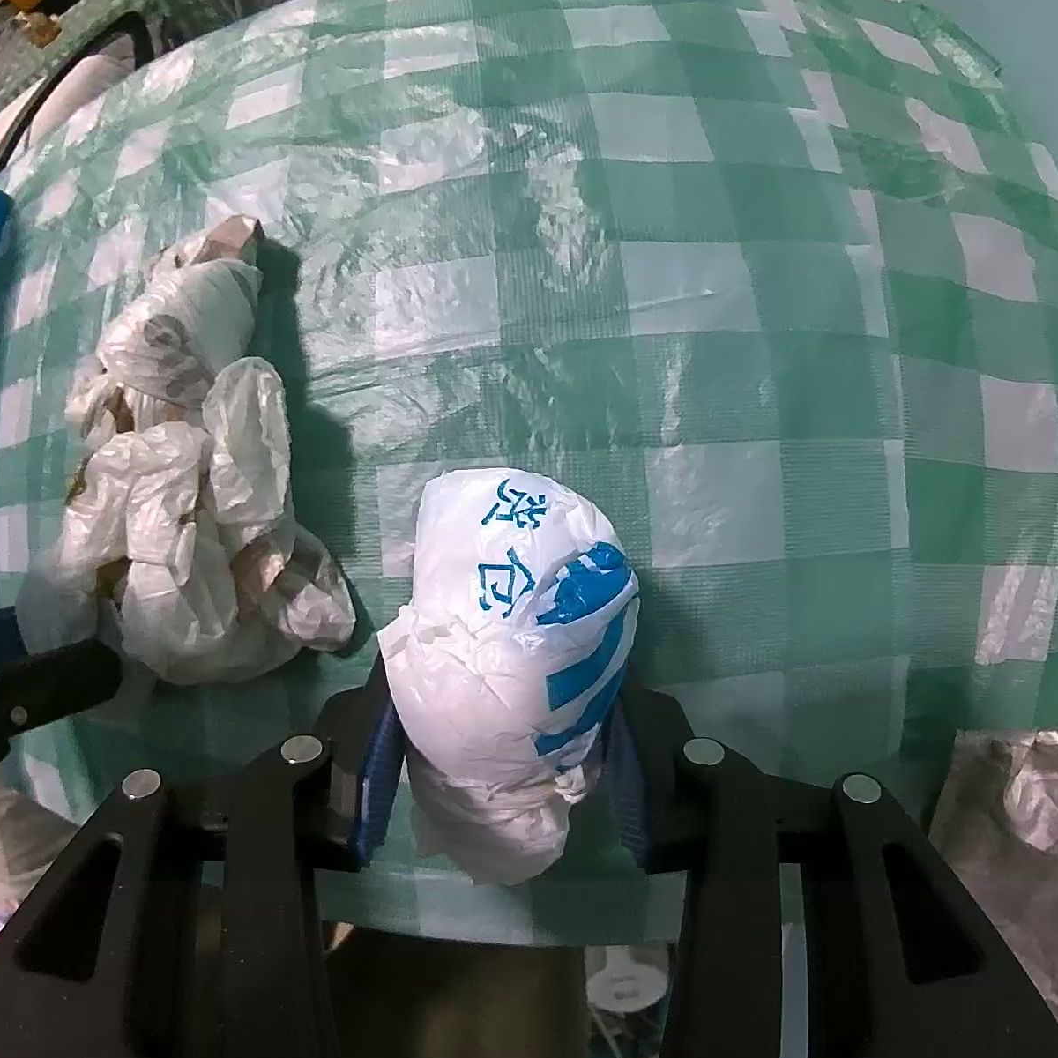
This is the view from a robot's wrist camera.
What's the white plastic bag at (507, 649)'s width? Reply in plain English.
Edge to edge, the white plastic bag at (507, 649) spans 1.7 in.
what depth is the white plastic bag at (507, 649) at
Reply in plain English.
The white plastic bag at (507, 649) appears at a camera distance of 3.2 in.
